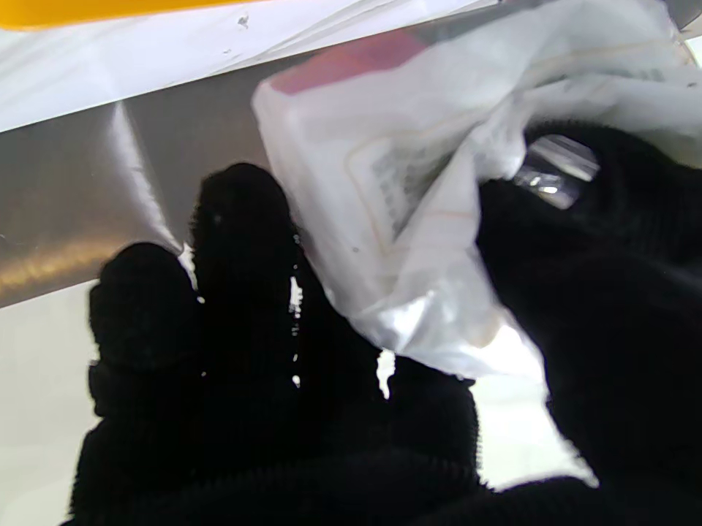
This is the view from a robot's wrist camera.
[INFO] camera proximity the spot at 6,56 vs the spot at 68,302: spot at 6,56
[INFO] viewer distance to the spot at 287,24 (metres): 0.382
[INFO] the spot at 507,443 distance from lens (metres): 0.584
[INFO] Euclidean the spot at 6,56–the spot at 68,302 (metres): 0.250
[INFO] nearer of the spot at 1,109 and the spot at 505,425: spot at 1,109
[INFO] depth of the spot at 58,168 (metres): 0.408
